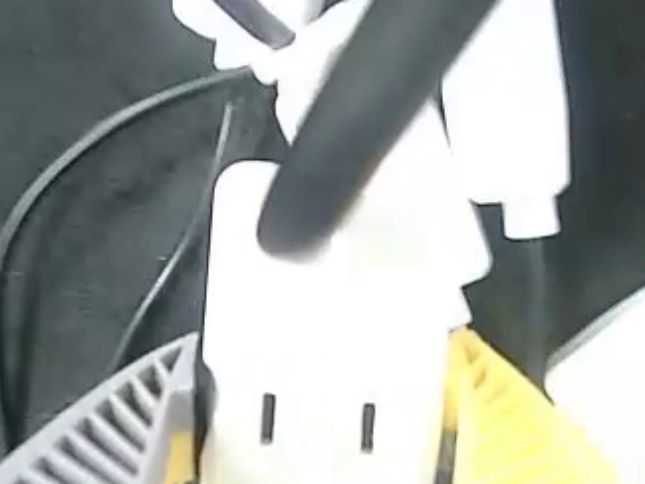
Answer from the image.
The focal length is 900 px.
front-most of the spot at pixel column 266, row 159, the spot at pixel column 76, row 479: The spot at pixel column 76, row 479.
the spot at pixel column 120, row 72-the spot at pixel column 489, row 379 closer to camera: The spot at pixel column 489, row 379.
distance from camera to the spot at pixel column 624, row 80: 0.18 metres.
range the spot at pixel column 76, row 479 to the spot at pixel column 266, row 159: 0.11 metres.
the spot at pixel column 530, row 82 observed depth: 0.16 metres.
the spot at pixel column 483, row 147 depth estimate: 0.16 metres.
